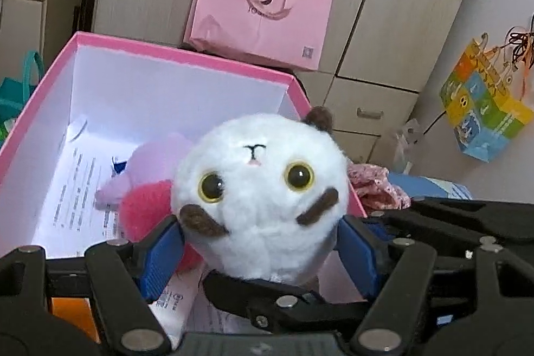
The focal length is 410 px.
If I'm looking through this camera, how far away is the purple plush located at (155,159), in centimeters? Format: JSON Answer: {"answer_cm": 29.5}
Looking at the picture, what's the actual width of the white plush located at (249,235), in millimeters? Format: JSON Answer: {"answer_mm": 60}
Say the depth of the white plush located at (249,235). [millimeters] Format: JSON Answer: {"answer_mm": 133}
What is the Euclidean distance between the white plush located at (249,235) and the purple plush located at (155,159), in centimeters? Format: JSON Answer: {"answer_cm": 17.8}
